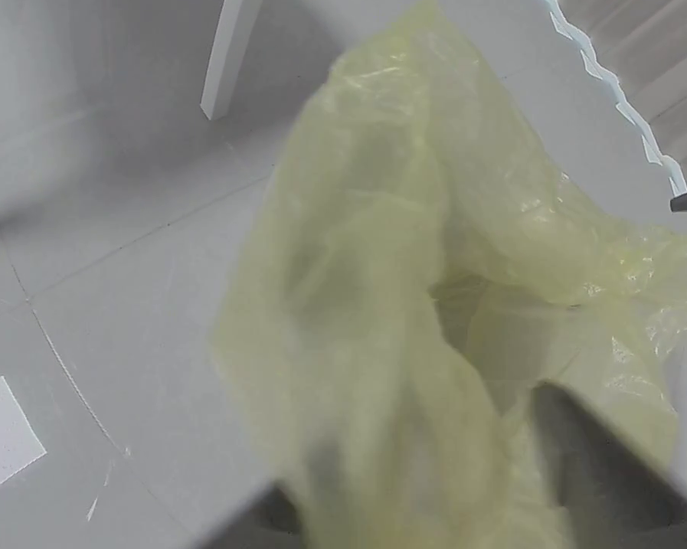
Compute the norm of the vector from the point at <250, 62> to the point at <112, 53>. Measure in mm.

186 mm

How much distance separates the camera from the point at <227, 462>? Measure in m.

0.385 m

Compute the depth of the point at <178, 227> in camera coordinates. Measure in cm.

42.8 cm

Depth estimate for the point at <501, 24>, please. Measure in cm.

84.4 cm

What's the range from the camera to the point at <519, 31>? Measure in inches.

34.5 in

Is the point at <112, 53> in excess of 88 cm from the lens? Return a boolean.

false

